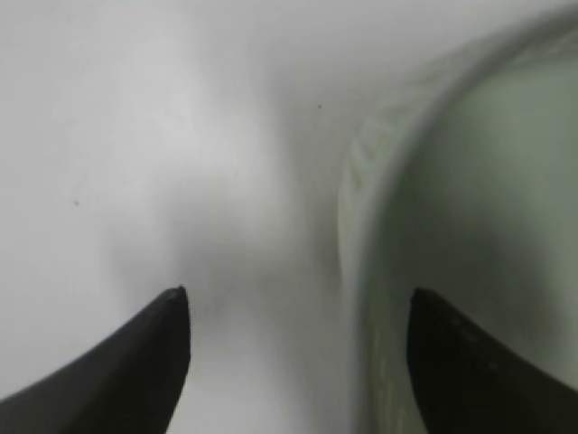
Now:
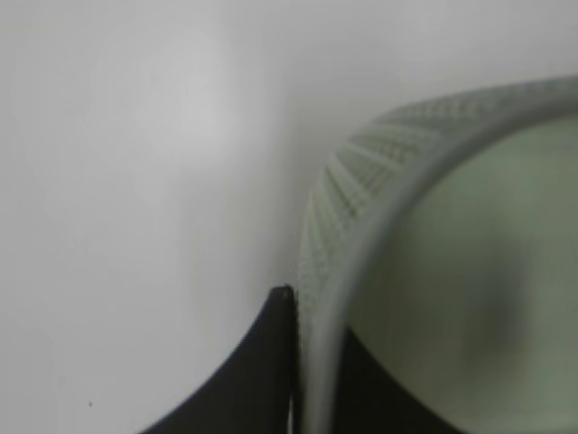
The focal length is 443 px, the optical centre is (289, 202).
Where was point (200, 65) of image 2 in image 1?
[170, 160]
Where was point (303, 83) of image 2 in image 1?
[320, 158]
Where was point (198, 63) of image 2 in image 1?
[167, 158]
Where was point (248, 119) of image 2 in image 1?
[250, 220]
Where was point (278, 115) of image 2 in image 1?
[291, 207]
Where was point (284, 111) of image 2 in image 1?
[298, 201]
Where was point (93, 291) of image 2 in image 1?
out of view
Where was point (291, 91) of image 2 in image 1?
[304, 172]
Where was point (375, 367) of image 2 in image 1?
on the gripper
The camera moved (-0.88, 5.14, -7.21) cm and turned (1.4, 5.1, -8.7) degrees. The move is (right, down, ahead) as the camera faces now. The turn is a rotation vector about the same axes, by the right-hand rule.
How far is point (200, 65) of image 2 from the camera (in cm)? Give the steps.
Same point in image 1: (170, 160)
Lens distortion: small
With the camera's turn undone = (170, 160) rotated by (-1.4, -5.1, 8.7) degrees = (134, 149)
Parallax in y = 149 - 65 = 84 px
Pixels from centre = 149 - 202 = -53 px
Depth = (focal length * move down - pixels from centre * move ahead) / parallax = (443 * 5.14 - (-53) * (-7.21)) / 84 = (2277.02 - 382.13) / 84 = 1894.89 / 84 = 22.6 cm
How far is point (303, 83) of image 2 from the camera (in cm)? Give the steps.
Same point in image 1: (320, 158)
Lens distortion: small
With the camera's turn undone = (320, 158) rotated by (-1.4, -5.1, 8.7) degrees = (286, 171)
Parallax in y = 171 - 83 = 88 px
Pixels from centre = 171 - 202 = -31 px
Depth = (focal length * move down - pixels from centre * move ahead) / parallax = (443 * 5.14 - (-31) * (-7.21)) / 88 = (2277.02 - 223.51) / 88 = 2053.51 / 88 = 23.3 cm
